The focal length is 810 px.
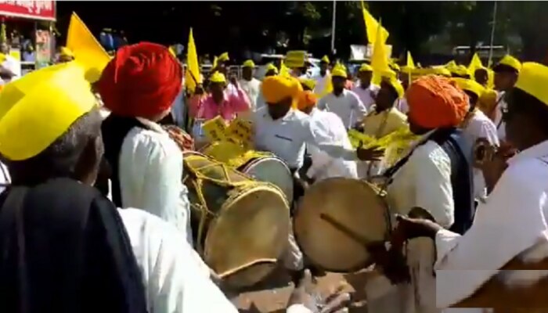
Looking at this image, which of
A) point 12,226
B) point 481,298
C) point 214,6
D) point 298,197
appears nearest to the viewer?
point 12,226

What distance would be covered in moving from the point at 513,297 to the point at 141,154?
56.0 inches

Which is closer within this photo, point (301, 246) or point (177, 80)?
point (177, 80)

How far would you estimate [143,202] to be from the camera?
3012mm

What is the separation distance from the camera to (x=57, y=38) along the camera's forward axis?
2409cm

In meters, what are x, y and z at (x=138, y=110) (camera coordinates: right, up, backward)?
(-0.54, 0.18, -3.21)

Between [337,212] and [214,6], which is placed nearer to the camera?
[337,212]

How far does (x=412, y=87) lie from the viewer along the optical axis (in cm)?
450

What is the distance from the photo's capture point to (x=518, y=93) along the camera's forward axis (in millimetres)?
2617

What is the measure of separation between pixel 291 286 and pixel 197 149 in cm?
150

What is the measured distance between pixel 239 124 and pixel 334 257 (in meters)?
2.47

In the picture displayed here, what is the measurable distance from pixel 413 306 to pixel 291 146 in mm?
3154

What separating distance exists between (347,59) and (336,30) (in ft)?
7.63

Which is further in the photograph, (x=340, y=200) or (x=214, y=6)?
(x=214, y=6)

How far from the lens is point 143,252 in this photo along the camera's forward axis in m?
1.81

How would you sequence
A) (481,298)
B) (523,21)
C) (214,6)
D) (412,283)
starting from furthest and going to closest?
1. (523,21)
2. (214,6)
3. (412,283)
4. (481,298)

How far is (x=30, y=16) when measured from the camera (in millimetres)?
17328

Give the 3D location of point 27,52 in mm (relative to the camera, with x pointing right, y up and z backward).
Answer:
(-5143, 2160, -16875)

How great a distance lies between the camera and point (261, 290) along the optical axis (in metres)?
5.73

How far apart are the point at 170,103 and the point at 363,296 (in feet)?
6.89

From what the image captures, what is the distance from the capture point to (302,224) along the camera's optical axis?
16.5 ft

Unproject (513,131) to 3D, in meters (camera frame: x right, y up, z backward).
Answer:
(0.78, 0.08, -2.65)

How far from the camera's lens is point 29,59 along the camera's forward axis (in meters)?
16.6
